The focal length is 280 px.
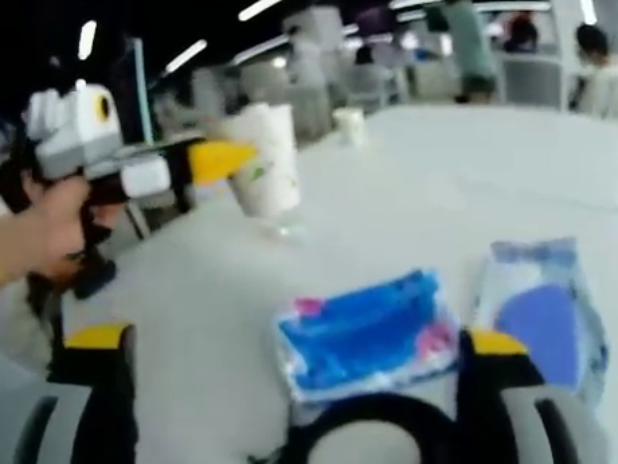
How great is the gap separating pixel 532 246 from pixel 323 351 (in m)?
0.219

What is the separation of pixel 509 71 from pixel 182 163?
5.724 ft

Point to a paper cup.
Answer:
(268,159)

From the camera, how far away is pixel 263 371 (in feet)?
0.711

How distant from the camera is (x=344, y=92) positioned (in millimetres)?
2883

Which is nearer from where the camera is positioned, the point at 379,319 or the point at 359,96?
the point at 379,319

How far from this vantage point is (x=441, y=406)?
153mm

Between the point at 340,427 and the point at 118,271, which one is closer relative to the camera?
the point at 340,427

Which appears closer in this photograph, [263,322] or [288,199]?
[288,199]

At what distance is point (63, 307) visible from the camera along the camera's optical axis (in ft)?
1.130

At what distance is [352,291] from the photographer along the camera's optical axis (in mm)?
274

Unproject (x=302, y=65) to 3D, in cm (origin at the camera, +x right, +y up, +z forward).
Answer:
(-4.8, 196.8, 297.4)

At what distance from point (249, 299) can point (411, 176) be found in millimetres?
327

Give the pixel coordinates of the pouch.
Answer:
(540, 314)

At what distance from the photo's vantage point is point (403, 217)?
36.2 cm

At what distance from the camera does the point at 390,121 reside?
81.2cm

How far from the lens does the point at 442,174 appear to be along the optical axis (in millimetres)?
436

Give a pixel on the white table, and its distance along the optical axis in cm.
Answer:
[496,172], 39.0 cm

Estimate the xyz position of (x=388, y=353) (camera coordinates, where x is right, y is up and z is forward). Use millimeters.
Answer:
(61, -92, 198)

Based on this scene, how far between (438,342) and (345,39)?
5621 millimetres
